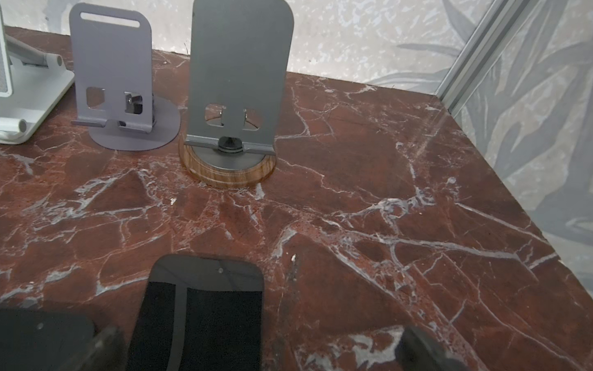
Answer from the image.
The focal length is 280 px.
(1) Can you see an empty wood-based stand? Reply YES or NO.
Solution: YES
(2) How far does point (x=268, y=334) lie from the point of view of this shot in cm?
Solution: 16.8 cm
